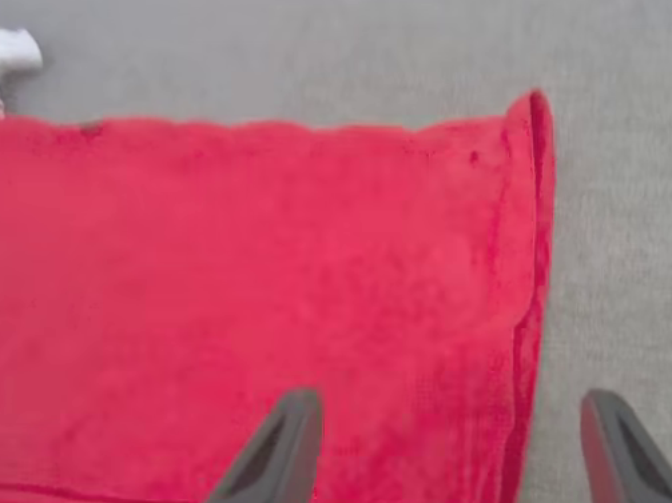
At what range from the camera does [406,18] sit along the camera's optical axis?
0.338m

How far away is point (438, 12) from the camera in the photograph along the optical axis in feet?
1.098

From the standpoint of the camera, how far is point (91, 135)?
33.4 cm

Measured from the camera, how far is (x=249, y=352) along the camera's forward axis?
251mm

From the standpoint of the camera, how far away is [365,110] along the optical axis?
0.304 metres

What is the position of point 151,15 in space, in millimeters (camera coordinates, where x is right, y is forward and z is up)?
(-102, 401, 133)

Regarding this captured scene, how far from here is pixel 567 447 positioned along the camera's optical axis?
0.666 feet

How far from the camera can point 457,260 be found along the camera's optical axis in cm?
24.6

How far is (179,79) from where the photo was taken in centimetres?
35.1

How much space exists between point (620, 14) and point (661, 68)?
4.4 cm

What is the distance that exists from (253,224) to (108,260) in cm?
6.4

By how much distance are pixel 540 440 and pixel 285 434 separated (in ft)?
0.456

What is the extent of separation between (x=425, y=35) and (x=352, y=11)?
0.048m

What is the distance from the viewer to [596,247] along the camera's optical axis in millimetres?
236

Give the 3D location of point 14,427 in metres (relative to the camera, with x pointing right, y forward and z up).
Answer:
(-0.122, 0.268, -0.068)

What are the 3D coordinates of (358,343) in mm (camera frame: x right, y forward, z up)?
(8, 239, -34)

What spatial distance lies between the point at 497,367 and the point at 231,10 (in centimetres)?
26.3

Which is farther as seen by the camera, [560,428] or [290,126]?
[290,126]

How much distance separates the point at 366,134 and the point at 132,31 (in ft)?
0.585

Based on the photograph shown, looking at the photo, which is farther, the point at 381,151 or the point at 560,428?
the point at 381,151

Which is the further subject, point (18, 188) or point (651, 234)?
point (18, 188)
